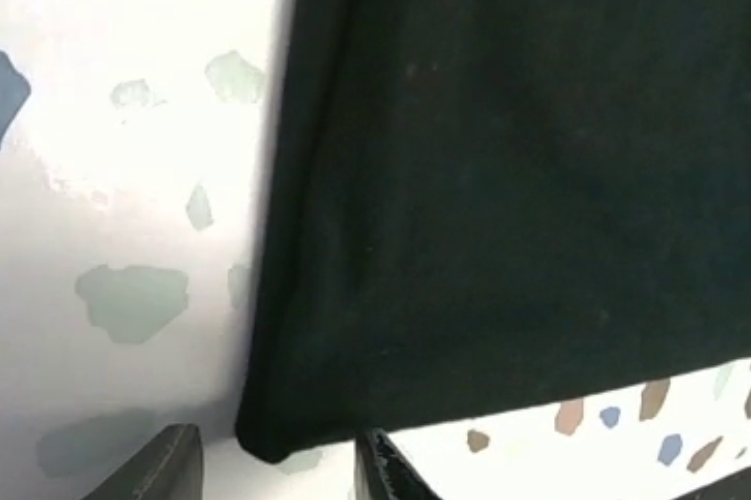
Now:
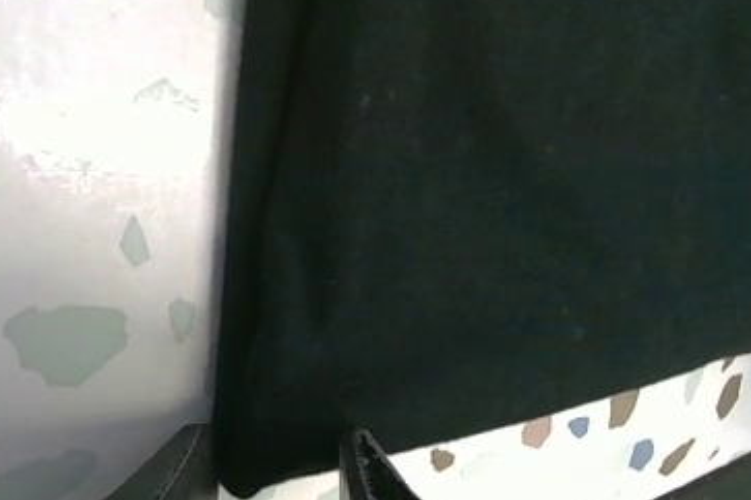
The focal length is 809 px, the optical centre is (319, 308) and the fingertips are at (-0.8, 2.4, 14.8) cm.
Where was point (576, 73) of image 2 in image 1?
[613, 59]
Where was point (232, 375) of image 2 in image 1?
[266, 341]
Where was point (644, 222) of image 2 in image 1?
[679, 212]
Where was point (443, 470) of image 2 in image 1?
[479, 451]
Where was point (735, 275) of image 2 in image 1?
out of view
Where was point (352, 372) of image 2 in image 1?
[384, 342]
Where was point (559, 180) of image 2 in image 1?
[590, 165]
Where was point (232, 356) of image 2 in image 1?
[267, 322]
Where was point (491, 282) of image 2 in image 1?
[521, 260]
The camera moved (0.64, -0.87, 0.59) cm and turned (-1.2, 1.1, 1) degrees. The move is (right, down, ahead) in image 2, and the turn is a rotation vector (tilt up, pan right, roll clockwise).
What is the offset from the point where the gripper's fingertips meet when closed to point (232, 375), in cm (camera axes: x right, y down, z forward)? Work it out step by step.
In image 1: (266, 341)
Lens distortion: small
Corrected for the turn = (266, 341) rotated by (1.2, -1.1, -1) degrees = (251, 325)
Disparity in y = 325 - 375 = -50 px
Pixels from centre = 325 - 308 = 17 px
Depth = (focal length · move down - pixels from centre · move ahead) / disparity = (809 · (-0.87) - 17 · 0.59) / (-50) = (-703.83 - 10.03) / (-50) = -713.86 / (-50) = 14.3 cm
Right of the camera = (x - centre x) · depth / focal length = (232 - 319) · 14.3 / 809 = -1.5 cm
Down from the camera = (y - centre y) · depth / focal length = (375 - 308) · 14.3 / 809 = 1.2 cm
From the fingertips = (right, down, depth) - fingertips = (-1.5, 1.2, 14.3) - (-0.8, 2.4, 14.8) = (-0.7, -1.2, -0.5) cm
Between the fingers? maybe
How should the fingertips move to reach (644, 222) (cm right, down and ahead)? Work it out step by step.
In image 1: (679, 212)
Lens distortion: small
Corrected for the turn = (679, 212) rotated by (1.2, -1.1, -1) degrees = (660, 190)
Disparity in y = 190 - 222 = -32 px
Pixels from centre = 190 - 308 = -118 px
Depth = (focal length · move down - pixels from centre · move ahead) / disparity = (809 · (-0.87) - (-118) · 0.59) / (-32) = (-703.83 - (-69.62)) / (-32) = -634.21 / (-32) = 19.8 cm
Right of the camera = (x - centre x) · depth / focal length = (644 - 319) · 19.8 / 809 = 8.0 cm
Down from the camera = (y - centre y) · depth / focal length = (222 - 308) · 19.8 / 809 = -2.1 cm
From the fingertips = (right, down, depth) - fingertips = (8.0, -2.1, 19.8) - (-0.8, 2.4, 14.8) = (8.8, -4.5, 5.0) cm
Between the fingers? no
